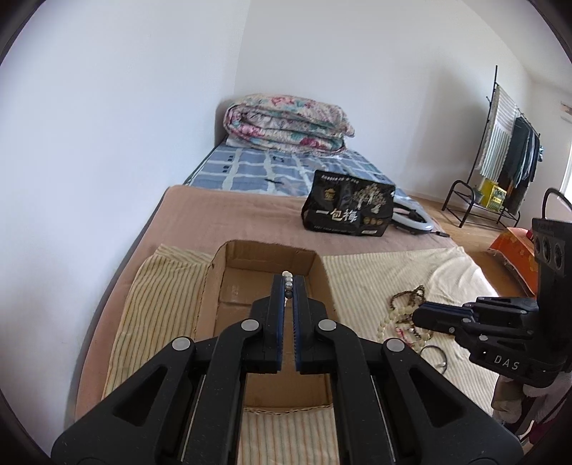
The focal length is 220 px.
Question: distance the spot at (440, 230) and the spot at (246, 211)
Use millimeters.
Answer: 718 mm

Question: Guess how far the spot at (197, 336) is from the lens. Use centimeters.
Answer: 20.9 cm

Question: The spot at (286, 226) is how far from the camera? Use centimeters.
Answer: 54.2 cm

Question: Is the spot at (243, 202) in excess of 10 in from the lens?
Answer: yes

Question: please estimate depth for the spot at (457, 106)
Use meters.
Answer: 1.446 m

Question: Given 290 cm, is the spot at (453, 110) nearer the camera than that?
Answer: yes

